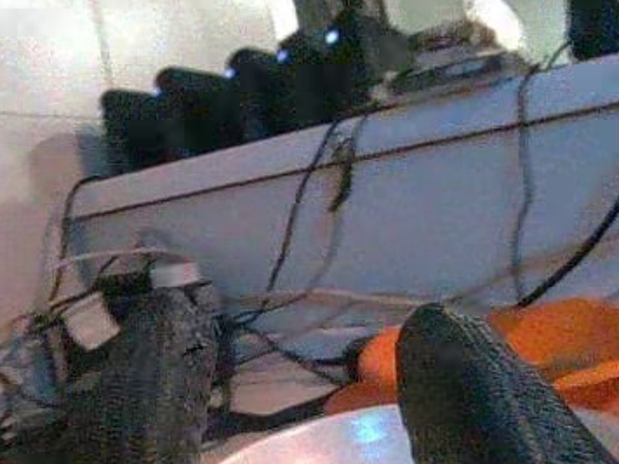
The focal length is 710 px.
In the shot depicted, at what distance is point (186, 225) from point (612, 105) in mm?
444

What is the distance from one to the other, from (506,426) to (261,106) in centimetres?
75.3

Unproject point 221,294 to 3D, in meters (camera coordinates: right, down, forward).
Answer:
(-0.100, 0.071, 0.774)

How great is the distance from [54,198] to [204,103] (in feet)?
0.75

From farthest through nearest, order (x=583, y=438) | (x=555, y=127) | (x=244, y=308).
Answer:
(x=244, y=308) → (x=555, y=127) → (x=583, y=438)

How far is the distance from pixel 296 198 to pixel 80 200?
0.974 feet

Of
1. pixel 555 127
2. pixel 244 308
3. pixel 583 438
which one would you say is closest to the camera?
pixel 583 438

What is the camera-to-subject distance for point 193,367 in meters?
0.08

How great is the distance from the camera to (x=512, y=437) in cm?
7.0

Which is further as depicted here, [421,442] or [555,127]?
[555,127]

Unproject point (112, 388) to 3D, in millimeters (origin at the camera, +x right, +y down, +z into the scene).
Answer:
(-22, 17, 75)

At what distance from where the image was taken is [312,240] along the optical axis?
0.71 m

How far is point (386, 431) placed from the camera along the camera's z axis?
0.32 meters

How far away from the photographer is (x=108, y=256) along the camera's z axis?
81.3 centimetres

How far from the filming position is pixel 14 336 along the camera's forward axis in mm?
764

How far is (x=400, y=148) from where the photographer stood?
2.140 feet

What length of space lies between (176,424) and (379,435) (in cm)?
25.8

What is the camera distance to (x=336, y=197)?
0.63m

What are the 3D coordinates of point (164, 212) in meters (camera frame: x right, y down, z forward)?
(-0.171, -0.022, 0.807)

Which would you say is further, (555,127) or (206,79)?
(206,79)

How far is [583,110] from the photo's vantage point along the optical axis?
1.921ft

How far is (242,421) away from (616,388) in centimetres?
27.8

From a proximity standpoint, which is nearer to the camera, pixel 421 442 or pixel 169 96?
pixel 421 442
